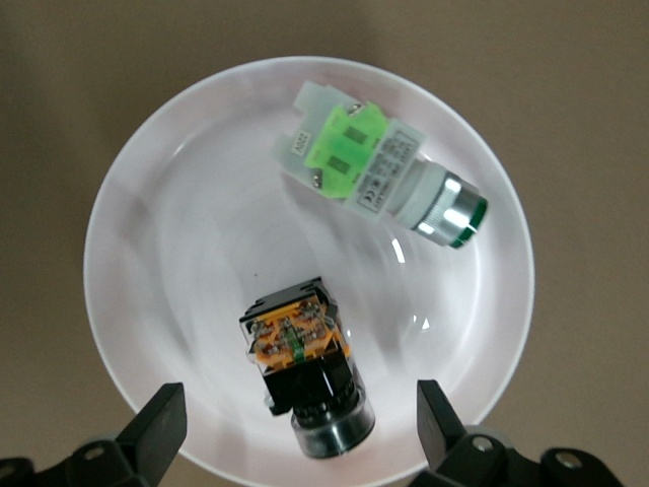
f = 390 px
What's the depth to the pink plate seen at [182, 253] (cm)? 17.7
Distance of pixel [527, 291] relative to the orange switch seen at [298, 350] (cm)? 9.4
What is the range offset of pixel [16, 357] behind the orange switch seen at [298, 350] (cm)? 3.5
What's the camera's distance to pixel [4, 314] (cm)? 18.7
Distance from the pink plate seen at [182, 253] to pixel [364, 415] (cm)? 10.6
